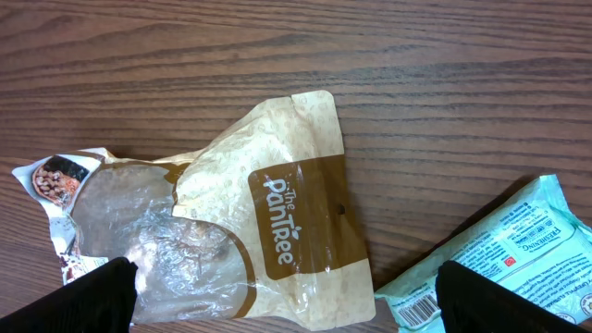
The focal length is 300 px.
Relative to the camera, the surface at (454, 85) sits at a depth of 18.8 centimetres.
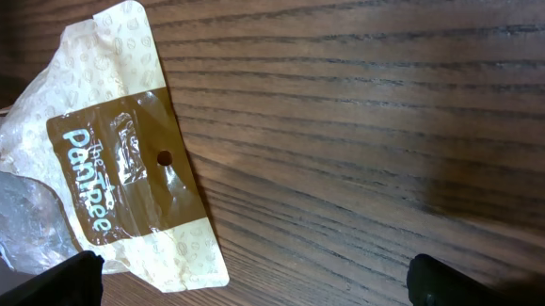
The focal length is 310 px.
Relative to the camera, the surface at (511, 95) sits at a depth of 9.4 centimetres.
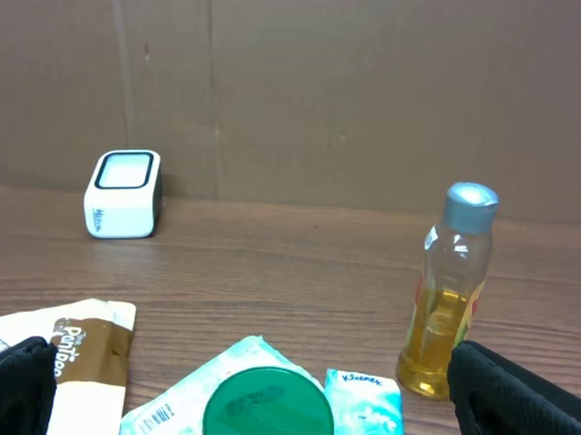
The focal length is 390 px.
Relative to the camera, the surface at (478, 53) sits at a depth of 52.6 centimetres.
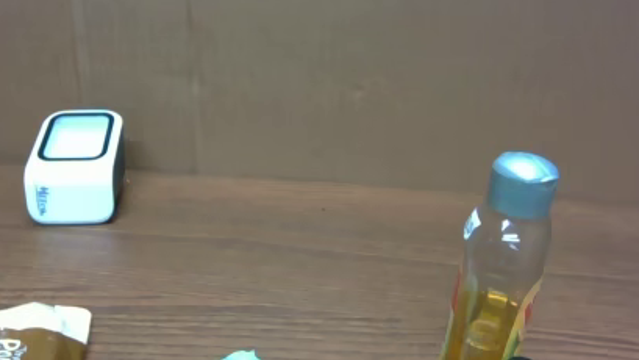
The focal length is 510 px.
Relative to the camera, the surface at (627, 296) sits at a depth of 45.7 centimetres.
